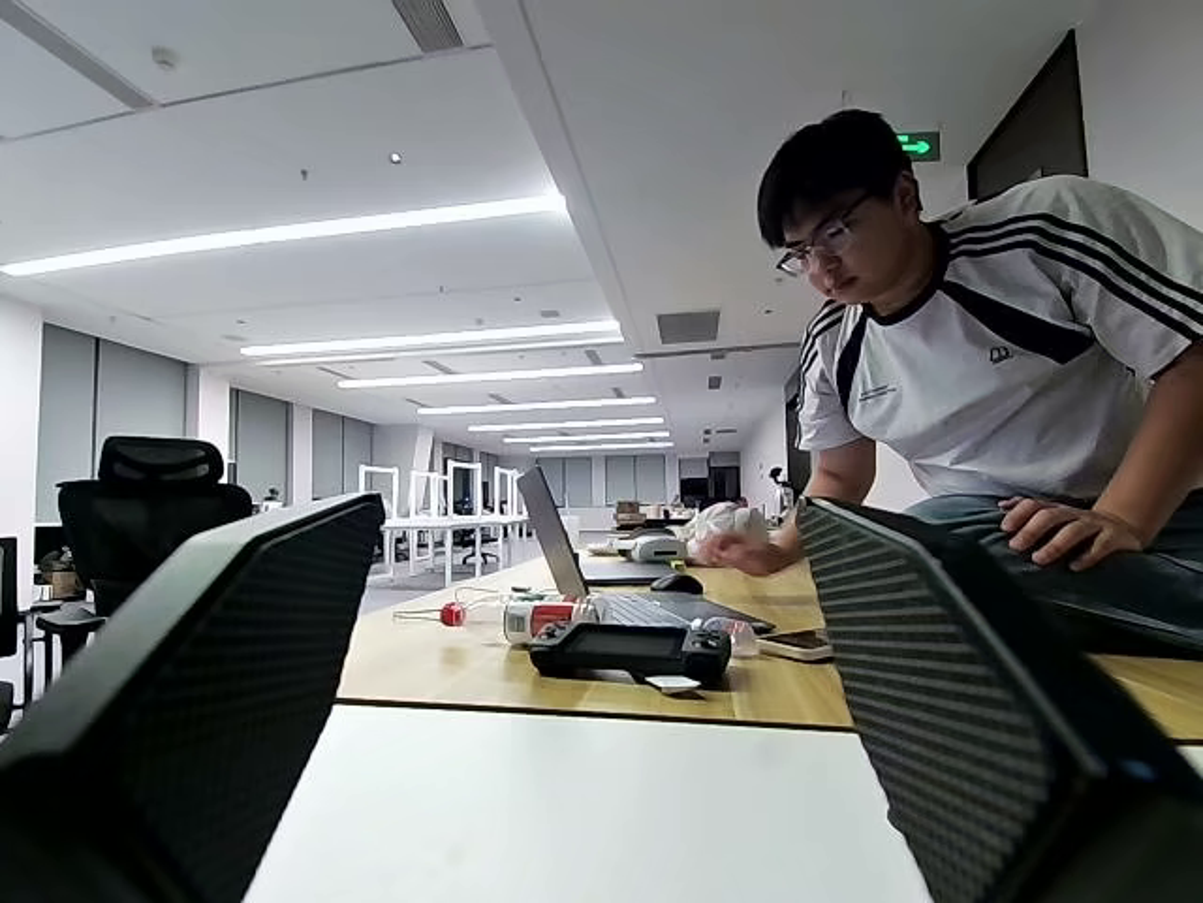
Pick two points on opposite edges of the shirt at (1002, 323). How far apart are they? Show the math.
Physical span ≈ 42.6 cm
Edges: (996, 494), (1007, 191)
Apparent span = √((1007 − 996)² + (494 − 191)²) = 303 px
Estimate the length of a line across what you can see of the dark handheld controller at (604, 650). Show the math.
Physical span ≈ 19.7 cm
Edges: (530, 647), (727, 657)
Apparent span = √((727 − 530)² + (657 − 647)²) = 197 px
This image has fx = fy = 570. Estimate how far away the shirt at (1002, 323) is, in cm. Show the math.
Depth = focal length × physical span ÷ apparent span = 570 × 42.6 ÷ 303 = 80.1 cm
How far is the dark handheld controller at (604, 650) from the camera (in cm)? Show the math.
Depth = focal length × physical span ÷ apparent span = 570 × 19.7 ÷ 197 = 57.0 cm
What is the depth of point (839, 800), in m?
0.326
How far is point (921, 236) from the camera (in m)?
0.796
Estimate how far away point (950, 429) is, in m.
0.862
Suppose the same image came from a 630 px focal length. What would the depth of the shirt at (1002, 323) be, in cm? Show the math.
Depth = focal length × physical span ÷ apparent span = 630 × 42.6 ÷ 303 = 88.6 cm
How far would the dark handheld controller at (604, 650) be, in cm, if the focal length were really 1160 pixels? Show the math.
Depth = focal length × physical span ÷ apparent span = 1160 × 19.7 ÷ 197 = 116.0 cm
